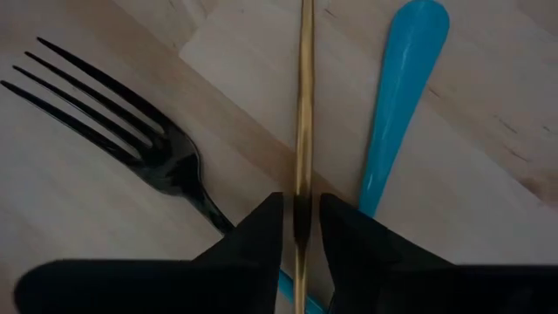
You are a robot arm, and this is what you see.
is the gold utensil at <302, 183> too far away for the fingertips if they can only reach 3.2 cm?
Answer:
No
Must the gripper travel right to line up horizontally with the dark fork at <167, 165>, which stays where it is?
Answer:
No
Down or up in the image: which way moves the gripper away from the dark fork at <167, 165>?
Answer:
Down
